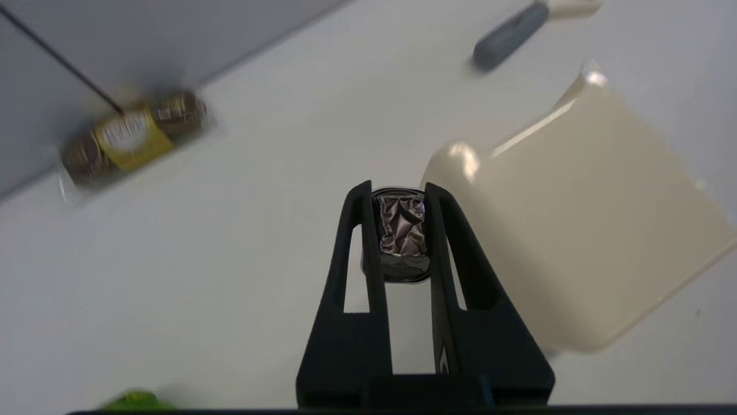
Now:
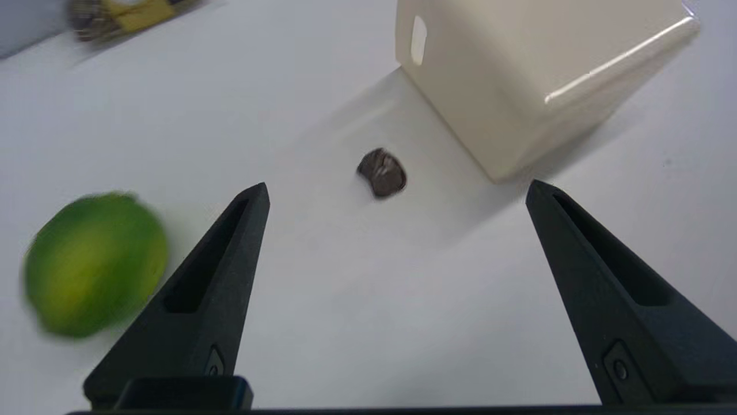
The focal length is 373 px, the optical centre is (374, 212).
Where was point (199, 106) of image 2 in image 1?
[207, 255]
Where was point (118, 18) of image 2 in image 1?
[116, 160]
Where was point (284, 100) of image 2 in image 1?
[296, 247]
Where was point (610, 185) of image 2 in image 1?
[636, 336]
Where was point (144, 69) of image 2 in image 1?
[145, 211]
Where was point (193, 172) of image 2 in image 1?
[206, 335]
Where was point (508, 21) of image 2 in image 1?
[542, 234]
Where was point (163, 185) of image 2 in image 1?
[176, 353]
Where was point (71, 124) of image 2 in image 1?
[72, 281]
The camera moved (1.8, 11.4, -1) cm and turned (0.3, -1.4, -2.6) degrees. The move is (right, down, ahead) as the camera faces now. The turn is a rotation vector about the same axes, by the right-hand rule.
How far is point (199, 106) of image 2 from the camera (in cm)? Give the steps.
In image 1: (207, 255)
Lens distortion: small
Without the rotation = (207, 255) rotated by (-0.3, 1.4, 2.6) degrees = (216, 249)
Shift in y = 249 − 106 = 143 px
Pixels from centre = 249 − 212 = 37 px
Depth = (focal length × move down − pixels from centre × move ahead) ÷ shift = (373 × 11.4 − 37 × (-1)) ÷ 143 = (4252.2 − (-37)) ÷ 143 = 4289.2 ÷ 143 = 30.0 cm
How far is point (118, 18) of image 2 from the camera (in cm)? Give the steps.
In image 1: (116, 160)
Lens distortion: small
Without the rotation = (116, 160) rotated by (-0.3, 1.4, 2.6) degrees = (132, 152)
Shift in y = 152 − 18 = 134 px
Pixels from centre = 152 − 212 = -60 px
Depth = (focal length × move down − pixels from centre × move ahead) ÷ shift = (373 × 11.4 − (-60) × (-1)) ÷ 134 = (4252.2 − 60) ÷ 134 = 4192.2 ÷ 134 = 31.3 cm
